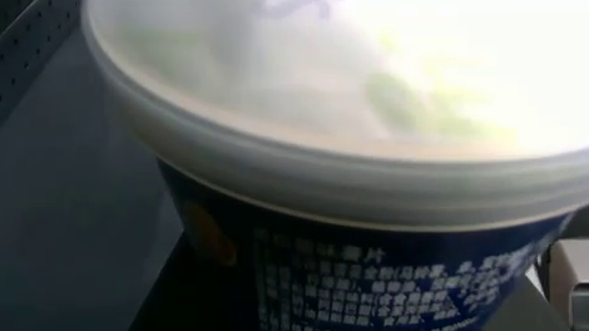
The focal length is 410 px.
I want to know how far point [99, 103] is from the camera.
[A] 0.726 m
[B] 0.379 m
[B] 0.379 m
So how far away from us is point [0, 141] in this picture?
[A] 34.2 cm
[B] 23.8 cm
[A] 34.2 cm
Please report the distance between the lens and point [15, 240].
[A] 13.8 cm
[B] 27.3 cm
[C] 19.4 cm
[B] 27.3 cm
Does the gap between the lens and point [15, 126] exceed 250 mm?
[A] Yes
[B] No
[A] Yes
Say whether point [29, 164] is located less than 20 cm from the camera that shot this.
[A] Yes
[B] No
[B] No
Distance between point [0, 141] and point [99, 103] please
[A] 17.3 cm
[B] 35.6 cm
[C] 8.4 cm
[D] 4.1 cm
[C] 8.4 cm
